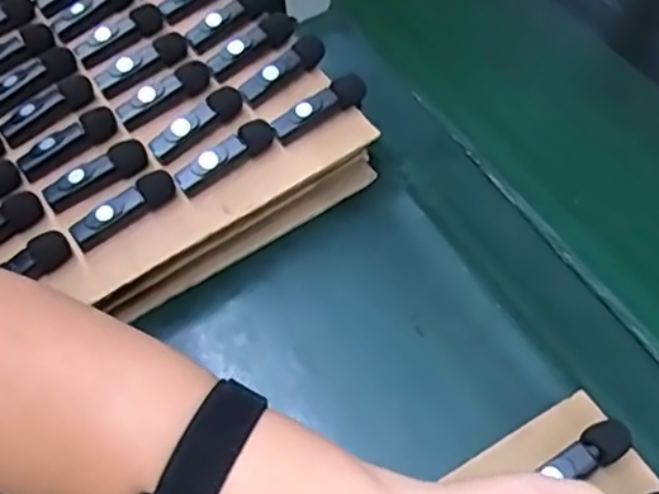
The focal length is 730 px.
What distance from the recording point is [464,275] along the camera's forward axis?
0.44 metres

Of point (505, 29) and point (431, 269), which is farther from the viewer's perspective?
point (505, 29)

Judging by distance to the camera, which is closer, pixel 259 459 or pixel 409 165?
pixel 259 459

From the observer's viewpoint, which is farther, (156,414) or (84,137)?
(84,137)

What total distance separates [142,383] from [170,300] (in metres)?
0.18

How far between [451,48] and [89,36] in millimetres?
285

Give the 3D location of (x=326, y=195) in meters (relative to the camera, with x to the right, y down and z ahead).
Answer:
(-0.002, -0.033, 0.476)

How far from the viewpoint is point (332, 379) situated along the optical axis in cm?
41.9

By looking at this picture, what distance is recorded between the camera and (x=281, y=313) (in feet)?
1.45

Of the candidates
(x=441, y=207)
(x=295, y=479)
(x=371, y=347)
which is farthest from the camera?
(x=441, y=207)

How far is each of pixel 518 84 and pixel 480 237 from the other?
0.22m

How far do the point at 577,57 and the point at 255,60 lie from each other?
0.28 m

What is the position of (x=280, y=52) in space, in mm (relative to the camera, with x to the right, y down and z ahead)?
(-33, -130, 491)

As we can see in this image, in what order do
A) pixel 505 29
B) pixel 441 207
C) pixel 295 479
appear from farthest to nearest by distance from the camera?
pixel 505 29 → pixel 441 207 → pixel 295 479

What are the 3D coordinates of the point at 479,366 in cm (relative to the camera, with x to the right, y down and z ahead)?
(8.5, 6.8, 41.4)

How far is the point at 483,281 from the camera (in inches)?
17.41

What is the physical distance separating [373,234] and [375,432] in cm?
12.5

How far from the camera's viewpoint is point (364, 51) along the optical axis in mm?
588

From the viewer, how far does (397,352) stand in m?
0.42

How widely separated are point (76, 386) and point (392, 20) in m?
0.41

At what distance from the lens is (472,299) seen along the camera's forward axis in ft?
1.43

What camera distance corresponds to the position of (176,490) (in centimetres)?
26.7

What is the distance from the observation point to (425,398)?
1.349 ft
